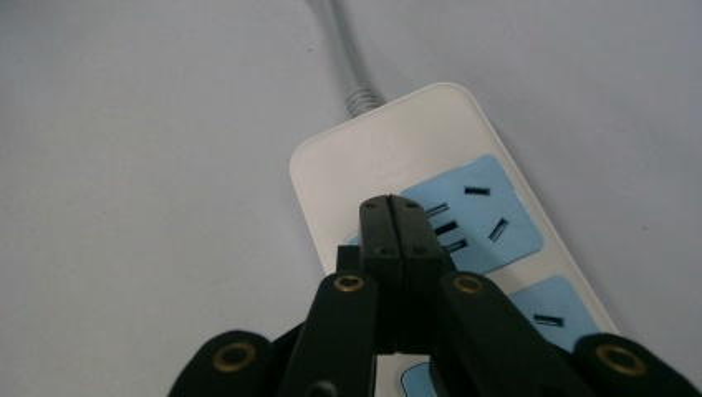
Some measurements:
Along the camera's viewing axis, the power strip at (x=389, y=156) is 0.12m out.
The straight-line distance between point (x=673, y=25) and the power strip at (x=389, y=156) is 0.13m.
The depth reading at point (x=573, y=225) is 0.13m.
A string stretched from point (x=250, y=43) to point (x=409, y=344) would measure 0.17m.
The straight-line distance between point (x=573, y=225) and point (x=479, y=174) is 0.05m.
